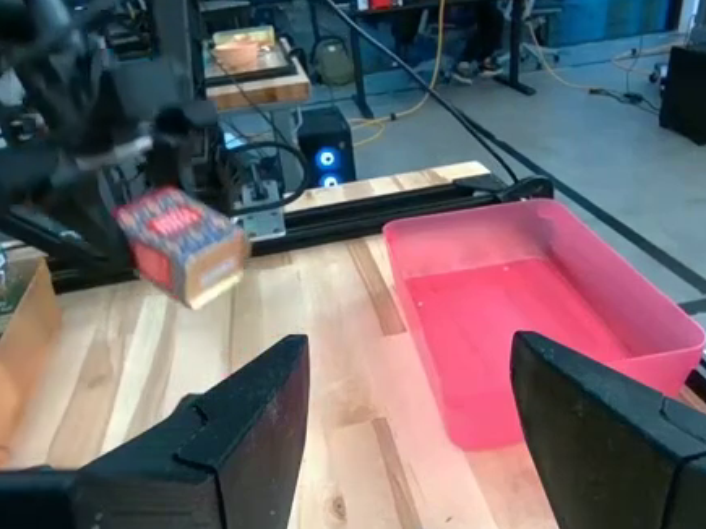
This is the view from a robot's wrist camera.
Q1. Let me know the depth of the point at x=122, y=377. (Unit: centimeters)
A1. 49.5 cm

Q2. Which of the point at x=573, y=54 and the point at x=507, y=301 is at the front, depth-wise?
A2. the point at x=507, y=301

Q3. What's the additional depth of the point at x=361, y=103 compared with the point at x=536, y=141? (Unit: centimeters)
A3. 74.2 cm

